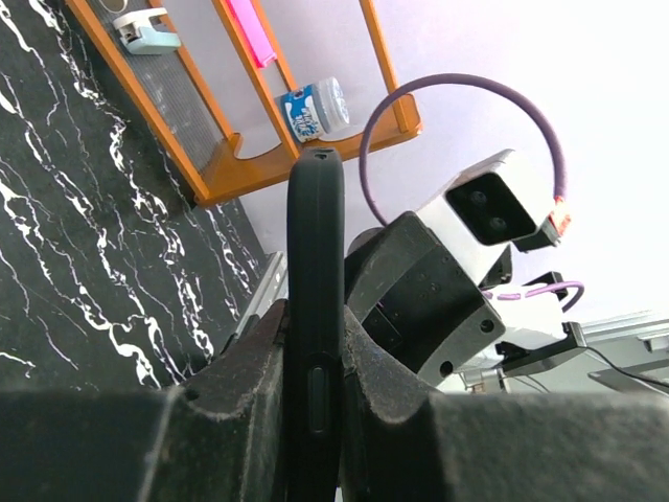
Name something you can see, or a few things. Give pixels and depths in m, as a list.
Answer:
- case (315, 241): 0.096 m

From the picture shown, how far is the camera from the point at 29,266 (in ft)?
1.108

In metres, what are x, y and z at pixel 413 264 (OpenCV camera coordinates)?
(0.041, 0.007, 0.238)

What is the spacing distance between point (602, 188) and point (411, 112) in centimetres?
38.2

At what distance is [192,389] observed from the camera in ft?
0.246

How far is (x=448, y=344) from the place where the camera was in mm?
238

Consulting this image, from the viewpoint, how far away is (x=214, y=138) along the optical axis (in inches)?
26.60

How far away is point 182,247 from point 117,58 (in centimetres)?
22.0

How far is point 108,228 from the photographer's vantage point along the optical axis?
0.431 metres

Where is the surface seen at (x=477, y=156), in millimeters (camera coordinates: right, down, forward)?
(226, -150, 726)

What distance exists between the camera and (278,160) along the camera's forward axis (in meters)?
0.583

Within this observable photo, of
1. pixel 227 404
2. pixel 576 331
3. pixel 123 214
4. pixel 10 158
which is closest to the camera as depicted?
pixel 227 404

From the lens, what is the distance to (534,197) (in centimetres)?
23.3

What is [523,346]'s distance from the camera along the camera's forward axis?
52.2 cm

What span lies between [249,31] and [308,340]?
45.9 cm

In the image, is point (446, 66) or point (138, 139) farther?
point (446, 66)

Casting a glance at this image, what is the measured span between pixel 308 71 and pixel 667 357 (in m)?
0.787

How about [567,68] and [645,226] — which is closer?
[567,68]
